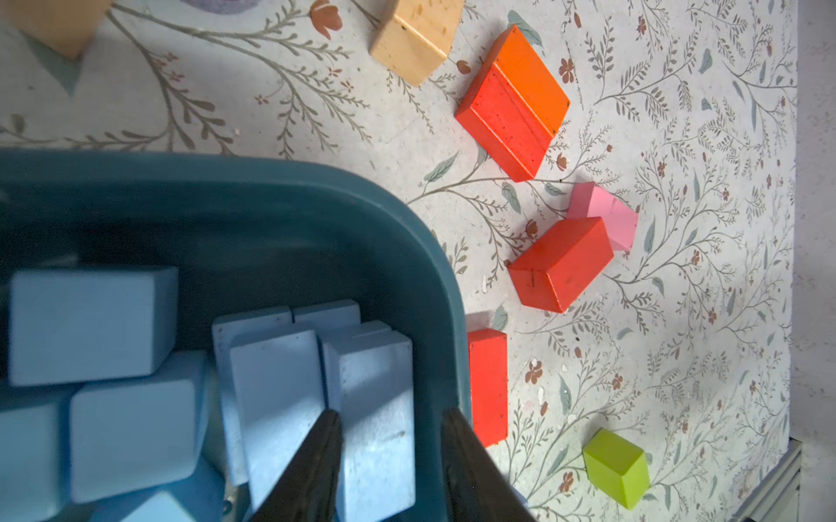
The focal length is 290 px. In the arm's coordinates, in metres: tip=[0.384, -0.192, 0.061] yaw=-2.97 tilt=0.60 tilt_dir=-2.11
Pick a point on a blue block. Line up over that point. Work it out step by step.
Blue block: at (375, 407)
Where the gripper would land: (391, 414)
Offset right in the image: about -0.006 m
Offset up in the image: about 0.003 m
Image right, in the arm's axes = (cos(yaw), sin(yaw)) = (cos(-2.97), sin(-2.97)) = (-0.985, -0.171)
Image up, in the arm's axes = (-sin(yaw), cos(yaw)) = (0.171, -0.985)
Move = offset right * image right + offset up * image up = -0.006 * (-0.985, -0.171) + 0.003 * (0.171, -0.985) = (0.006, -0.002) m
Goal = tip + move = (0.384, -0.192) + (0.006, -0.002) = (0.390, -0.194) m
Length of the move = sqrt(0.006^2 + (-0.002)^2) = 0.006 m
Lined up to begin with (within 0.02 m)? 0.006 < 0.02, so yes
